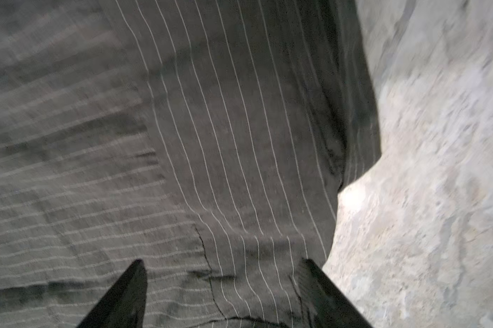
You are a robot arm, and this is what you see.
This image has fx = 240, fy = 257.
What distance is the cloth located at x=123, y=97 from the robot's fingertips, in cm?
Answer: 13.0
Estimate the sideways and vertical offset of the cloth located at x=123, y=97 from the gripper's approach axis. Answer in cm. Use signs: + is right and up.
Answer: (-6.7, 3.4)
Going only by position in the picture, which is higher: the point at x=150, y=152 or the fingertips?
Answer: the point at x=150, y=152
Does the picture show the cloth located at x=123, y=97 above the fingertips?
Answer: yes
